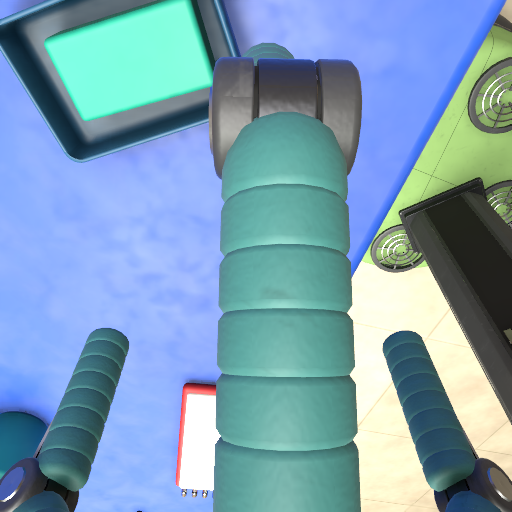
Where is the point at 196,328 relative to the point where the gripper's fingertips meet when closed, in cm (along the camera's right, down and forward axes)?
(-6.1, 6.7, 30.0)

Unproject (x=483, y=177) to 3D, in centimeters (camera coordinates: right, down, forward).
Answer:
(46.8, -16.1, 88.3)

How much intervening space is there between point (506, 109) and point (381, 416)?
4.563ft

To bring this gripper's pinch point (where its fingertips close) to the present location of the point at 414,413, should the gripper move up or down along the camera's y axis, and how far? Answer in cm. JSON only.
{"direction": "down", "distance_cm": 4.0}

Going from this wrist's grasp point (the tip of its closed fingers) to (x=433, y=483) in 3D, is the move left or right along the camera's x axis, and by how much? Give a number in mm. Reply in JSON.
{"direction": "right", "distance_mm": 45}

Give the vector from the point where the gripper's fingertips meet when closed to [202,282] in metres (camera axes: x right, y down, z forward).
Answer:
(-0.050, 0.019, 0.263)

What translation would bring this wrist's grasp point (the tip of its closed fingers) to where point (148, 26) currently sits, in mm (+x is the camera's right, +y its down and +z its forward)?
(-61, -134, 109)

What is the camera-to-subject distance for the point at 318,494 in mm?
35

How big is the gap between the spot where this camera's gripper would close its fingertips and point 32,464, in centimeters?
7.7

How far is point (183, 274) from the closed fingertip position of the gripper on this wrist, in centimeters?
26.6

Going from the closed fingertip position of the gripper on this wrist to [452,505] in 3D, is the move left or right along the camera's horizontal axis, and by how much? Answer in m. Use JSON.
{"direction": "right", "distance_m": 0.047}

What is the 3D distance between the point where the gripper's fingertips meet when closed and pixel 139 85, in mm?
182

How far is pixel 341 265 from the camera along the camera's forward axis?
1.63 inches

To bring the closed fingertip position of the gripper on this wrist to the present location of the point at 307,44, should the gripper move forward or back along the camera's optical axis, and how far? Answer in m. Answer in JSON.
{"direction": "forward", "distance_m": 0.144}

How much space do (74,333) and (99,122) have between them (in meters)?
0.229

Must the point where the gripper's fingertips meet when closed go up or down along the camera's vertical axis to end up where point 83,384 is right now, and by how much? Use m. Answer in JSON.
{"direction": "down", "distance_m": 0.032}

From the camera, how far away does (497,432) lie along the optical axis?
189.2 centimetres

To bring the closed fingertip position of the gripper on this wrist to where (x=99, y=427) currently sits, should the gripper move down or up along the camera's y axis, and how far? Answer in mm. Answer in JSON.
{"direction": "down", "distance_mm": 42}

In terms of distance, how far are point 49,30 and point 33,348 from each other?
1.033 ft

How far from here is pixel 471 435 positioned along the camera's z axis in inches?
75.01
